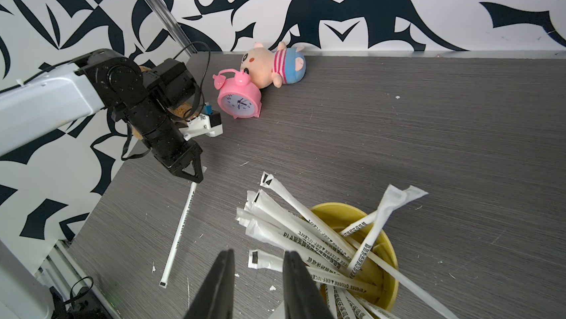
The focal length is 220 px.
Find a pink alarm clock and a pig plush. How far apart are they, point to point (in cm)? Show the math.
Pink alarm clock: pixel (239, 94), depth ≈ 51.4 cm
Pig plush: pixel (279, 67), depth ≈ 53.8 cm
Difference in the image plane ≈ 11.4 cm
Depth difference = 53.8 - 51.4 = 2.4 cm
Total distance = sqrt(difference in the image plane^2 + depth difference^2) = sqrt(11.4^2 + 2.4^2) = 11.6 cm
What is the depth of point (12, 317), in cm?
33.6
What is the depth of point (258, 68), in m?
0.543
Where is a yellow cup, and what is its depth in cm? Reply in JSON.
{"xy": [339, 214], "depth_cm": 27.3}
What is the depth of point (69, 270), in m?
0.593
